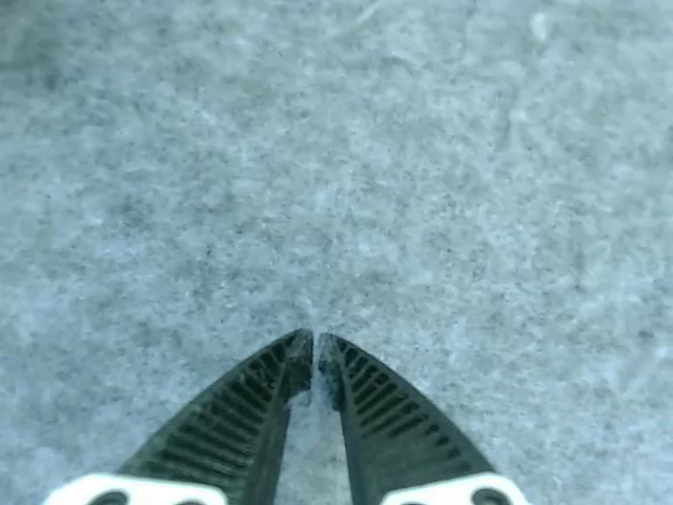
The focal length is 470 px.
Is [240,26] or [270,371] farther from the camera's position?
[240,26]

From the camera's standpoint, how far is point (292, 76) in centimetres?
14.5

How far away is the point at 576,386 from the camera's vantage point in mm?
132

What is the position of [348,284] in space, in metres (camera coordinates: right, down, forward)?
(0.000, 0.009, 0.136)

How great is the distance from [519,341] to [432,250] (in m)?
0.04

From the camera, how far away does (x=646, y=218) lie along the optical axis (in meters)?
0.14

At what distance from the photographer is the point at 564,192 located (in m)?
0.14

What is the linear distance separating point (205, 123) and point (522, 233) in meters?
0.10

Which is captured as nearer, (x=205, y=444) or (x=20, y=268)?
(x=205, y=444)

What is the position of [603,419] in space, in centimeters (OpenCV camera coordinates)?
(7.0, 4.6, 13.1)

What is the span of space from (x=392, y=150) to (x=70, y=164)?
0.10 metres

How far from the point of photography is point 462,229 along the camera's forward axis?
0.14 metres

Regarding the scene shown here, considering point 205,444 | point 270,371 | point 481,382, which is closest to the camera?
point 205,444

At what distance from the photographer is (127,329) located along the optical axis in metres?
0.14

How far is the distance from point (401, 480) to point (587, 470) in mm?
78

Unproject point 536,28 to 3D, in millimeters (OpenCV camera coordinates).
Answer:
(58, -69, 147)

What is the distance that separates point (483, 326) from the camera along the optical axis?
0.442 ft

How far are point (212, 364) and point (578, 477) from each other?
0.10 meters

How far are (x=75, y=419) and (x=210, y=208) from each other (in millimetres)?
69

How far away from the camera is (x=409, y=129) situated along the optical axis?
5.62 inches

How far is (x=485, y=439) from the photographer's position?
0.13 meters

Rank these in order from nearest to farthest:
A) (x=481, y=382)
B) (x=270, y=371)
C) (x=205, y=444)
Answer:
(x=205, y=444), (x=270, y=371), (x=481, y=382)
